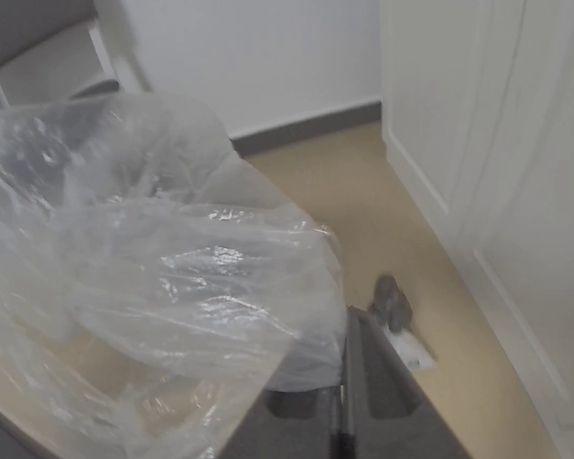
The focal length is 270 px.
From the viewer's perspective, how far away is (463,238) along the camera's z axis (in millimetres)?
474

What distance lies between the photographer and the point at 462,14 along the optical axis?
24.0 centimetres

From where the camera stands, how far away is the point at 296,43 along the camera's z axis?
686 mm

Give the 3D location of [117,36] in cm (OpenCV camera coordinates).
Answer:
(-50.2, -49.8, 59.0)

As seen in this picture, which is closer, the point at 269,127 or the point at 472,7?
the point at 472,7

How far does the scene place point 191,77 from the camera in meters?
0.727

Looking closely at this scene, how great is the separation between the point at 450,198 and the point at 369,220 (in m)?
0.256

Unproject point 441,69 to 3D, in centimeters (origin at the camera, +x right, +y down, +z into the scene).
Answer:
(24.6, -25.2, 34.4)

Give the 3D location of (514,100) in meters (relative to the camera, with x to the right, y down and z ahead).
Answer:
(0.266, -0.143, 0.227)

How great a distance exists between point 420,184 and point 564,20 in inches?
19.17

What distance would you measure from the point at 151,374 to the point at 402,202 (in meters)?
0.764

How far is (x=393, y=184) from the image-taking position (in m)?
0.758

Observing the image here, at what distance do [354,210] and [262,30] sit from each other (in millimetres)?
576

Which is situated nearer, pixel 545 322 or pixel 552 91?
pixel 552 91

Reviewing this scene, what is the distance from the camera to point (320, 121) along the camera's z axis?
913 millimetres

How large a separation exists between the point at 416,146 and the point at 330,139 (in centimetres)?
45.0

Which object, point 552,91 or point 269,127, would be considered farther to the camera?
point 269,127

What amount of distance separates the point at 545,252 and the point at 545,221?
45 mm

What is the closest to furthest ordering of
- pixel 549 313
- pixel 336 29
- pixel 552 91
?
pixel 552 91 → pixel 549 313 → pixel 336 29

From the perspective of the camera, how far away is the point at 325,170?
0.859m

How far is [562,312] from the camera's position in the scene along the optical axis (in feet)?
0.827

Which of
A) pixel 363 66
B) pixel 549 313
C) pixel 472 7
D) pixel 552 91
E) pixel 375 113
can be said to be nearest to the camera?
pixel 552 91

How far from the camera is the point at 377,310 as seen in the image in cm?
45.3
